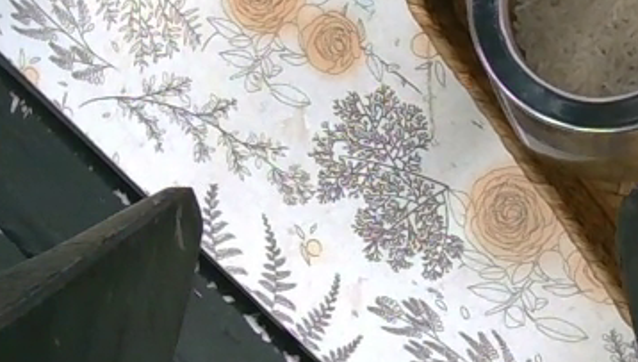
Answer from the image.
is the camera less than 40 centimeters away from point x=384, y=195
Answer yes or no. Yes.
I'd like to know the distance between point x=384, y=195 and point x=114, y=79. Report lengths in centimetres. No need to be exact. About 15 centimeters.
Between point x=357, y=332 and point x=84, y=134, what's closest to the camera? Point x=357, y=332.
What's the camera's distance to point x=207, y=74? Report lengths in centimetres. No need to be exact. About 36 centimeters.
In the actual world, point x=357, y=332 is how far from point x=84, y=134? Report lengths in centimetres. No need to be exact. About 17 centimeters.
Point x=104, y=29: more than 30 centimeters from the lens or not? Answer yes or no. Yes.
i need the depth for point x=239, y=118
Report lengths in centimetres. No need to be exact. About 35 centimeters.
